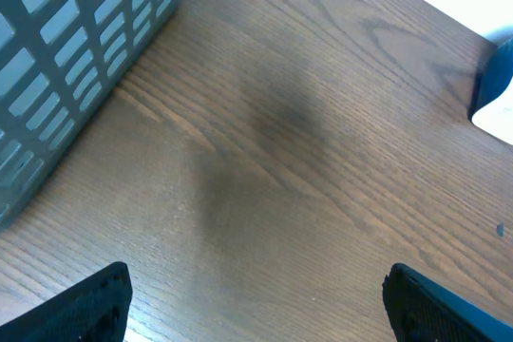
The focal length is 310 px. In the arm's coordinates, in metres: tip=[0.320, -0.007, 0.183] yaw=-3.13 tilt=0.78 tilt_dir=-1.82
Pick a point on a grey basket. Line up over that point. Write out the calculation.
Grey basket: at (43, 52)
Where the gripper would land: (199, 269)
Error right in the image: about -0.097 m
Error up in the image: about 0.107 m
Image right, in the arm's axes = (cos(yaw), sin(yaw)) = (cos(-3.13), sin(-3.13)) = (-1.000, -0.012)
Image up, in the arm's axes = (-sin(yaw), cos(yaw)) = (0.012, -1.000)
Move = error right * image right + error up * image up = -0.097 * (-1.000, -0.012) + 0.107 * (0.012, -1.000) = (0.098, -0.106) m
Goal = tip + move = (0.320, -0.007) + (0.098, -0.106) = (0.418, -0.113) m
Length of the move = sqrt(0.098^2 + (-0.106)^2) = 0.144 m
Lined up already (within 0.02 m)? 0.144 >= 0.02, so no
